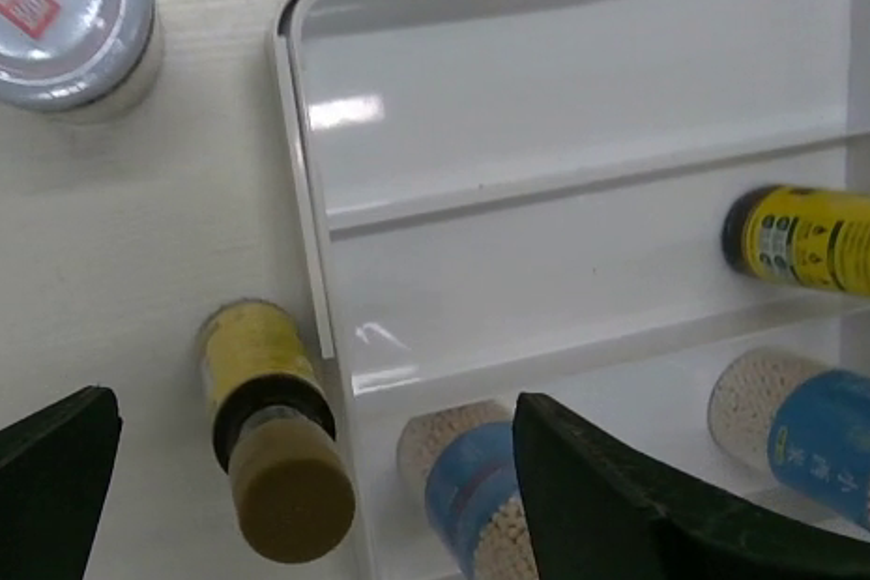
With 16 centimetres more along my pointing direction, would I still be short of the dark yellow-labelled bottle at (835, 242)? Yes or no?

no

Is the shallow white rectangular tray at (528, 135) rightward of where the gripper currently is? Yes or no?

yes

Estimate how far the dark yellow-labelled bottle at (835, 242) sits to the left or right of the gripper tips.

Lining my fingers up with the dark yellow-labelled bottle at (835, 242) takes a sideways move of 19.8 centimetres to the right.

